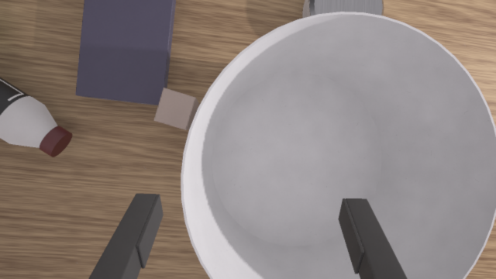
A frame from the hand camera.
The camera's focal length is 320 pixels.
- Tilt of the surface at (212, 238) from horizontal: 82 deg
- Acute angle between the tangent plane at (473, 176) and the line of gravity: 5 deg
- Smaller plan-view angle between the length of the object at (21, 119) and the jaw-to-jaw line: 33 deg
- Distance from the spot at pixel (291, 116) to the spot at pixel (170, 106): 5.9 in
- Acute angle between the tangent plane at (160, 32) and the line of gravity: 90 deg
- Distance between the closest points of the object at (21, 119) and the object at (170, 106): 3.7 in
